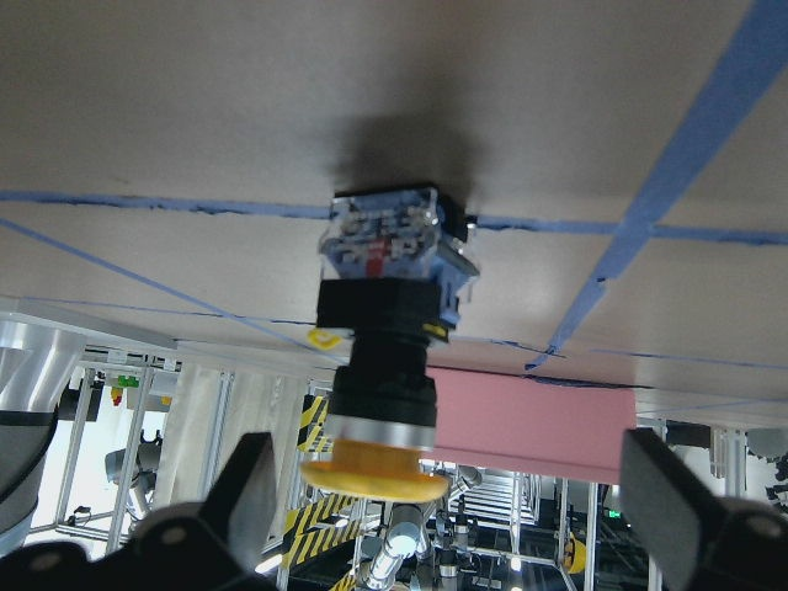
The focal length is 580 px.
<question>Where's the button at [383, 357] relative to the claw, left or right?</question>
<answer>Left, judging by the image.</answer>
